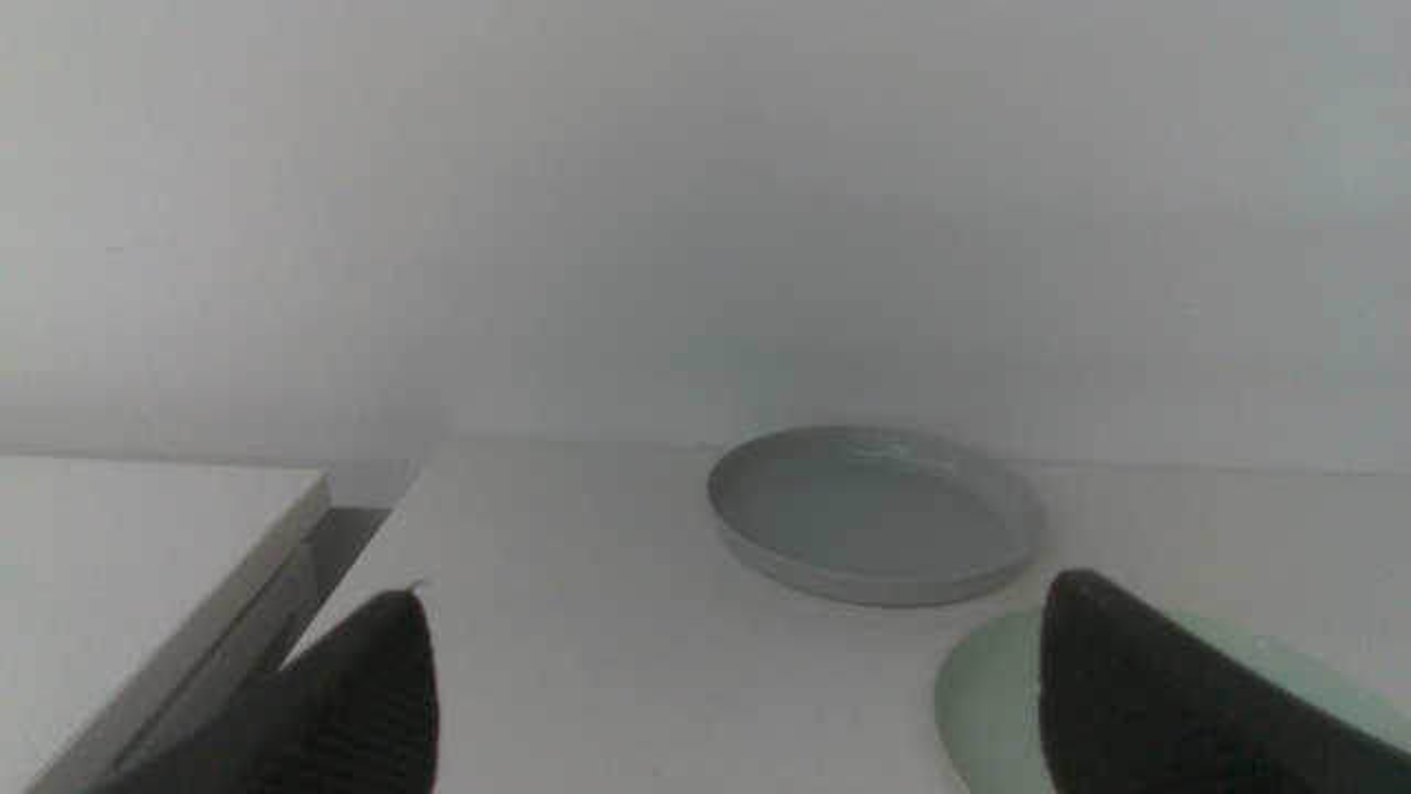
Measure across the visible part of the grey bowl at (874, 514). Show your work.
True span: about 18.5 cm
Opposite edges: (711, 501), (1040, 531)
Span in pixels = sqrt((1040 - 711)^2 + (531 - 501)^2) = 330 px
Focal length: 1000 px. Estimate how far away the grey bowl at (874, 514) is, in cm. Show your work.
Depth = focal length * true span / span in pixels = 1000 * 18.5 / 330 = 56.1 cm
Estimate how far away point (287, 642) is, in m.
0.562
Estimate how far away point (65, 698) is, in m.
0.413
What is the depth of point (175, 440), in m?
0.684
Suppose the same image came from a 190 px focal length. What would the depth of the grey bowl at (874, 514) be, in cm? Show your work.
Depth = focal length * true span / span in pixels = 190 * 18.5 / 330 = 10.7 cm
